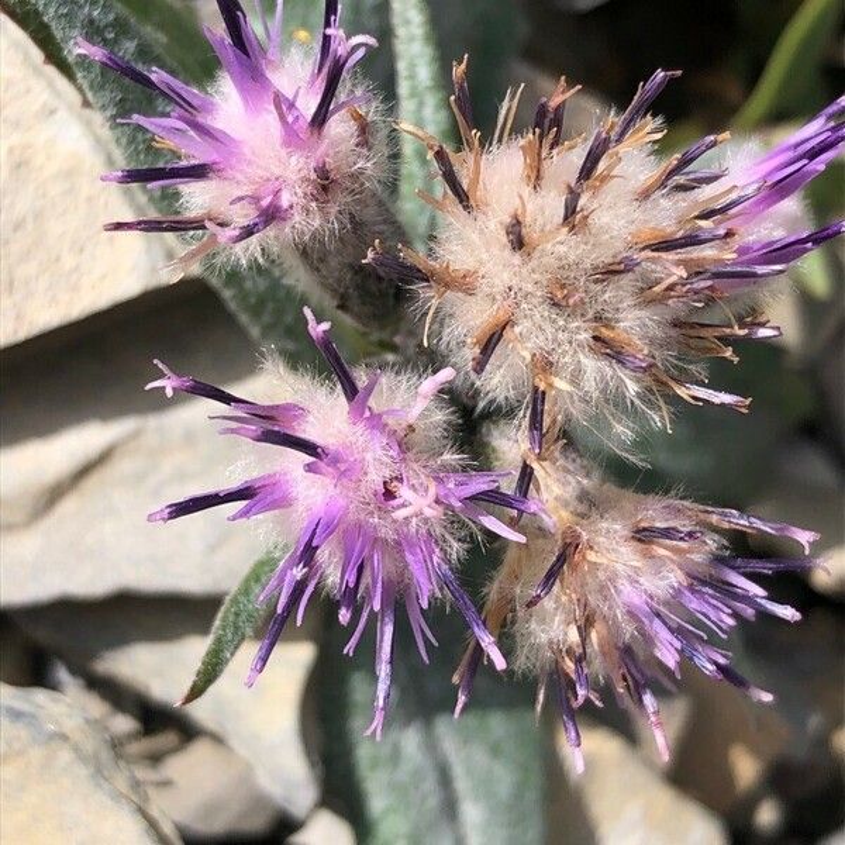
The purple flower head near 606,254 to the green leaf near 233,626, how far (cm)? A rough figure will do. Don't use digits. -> three centimetres
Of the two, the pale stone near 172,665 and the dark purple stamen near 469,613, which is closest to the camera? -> the dark purple stamen
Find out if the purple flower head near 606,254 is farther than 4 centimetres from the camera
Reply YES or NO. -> YES
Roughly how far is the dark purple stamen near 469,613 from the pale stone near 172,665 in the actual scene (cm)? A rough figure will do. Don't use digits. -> four centimetres
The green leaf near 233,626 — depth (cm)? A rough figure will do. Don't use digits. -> eleven centimetres
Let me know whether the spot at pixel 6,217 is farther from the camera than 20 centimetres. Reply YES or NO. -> NO
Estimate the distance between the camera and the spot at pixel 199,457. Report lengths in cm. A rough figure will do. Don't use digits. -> thirteen centimetres
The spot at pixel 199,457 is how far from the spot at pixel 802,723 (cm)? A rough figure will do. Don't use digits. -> six centimetres
